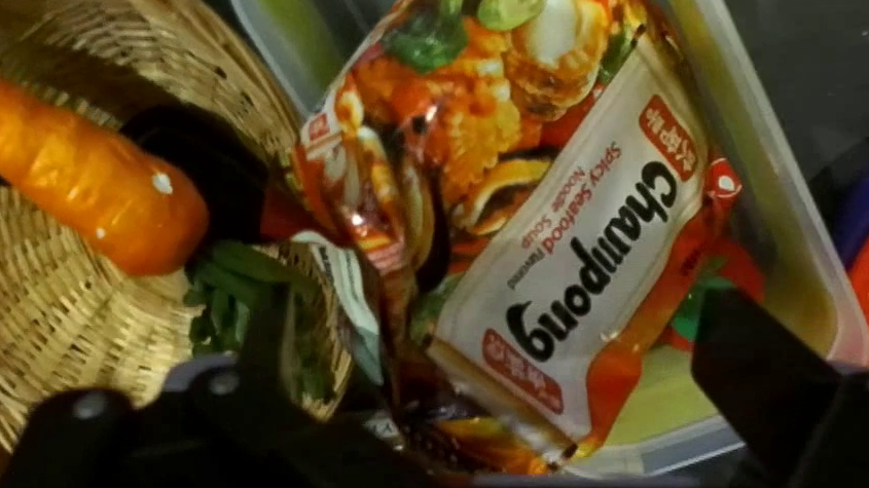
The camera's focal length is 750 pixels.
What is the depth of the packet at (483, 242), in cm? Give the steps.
Physical size ≈ 13.7 cm
Edge pixels: (384, 369), (659, 17)
Size in the image = √((659 - 384)² + (369 - 17)²) = 447 px
Depth = focal length · physical size / size in the image = 750 · 13.7 / 447 = 23.0 cm
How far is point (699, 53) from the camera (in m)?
0.231
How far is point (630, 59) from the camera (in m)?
0.226
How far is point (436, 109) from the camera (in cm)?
20.6
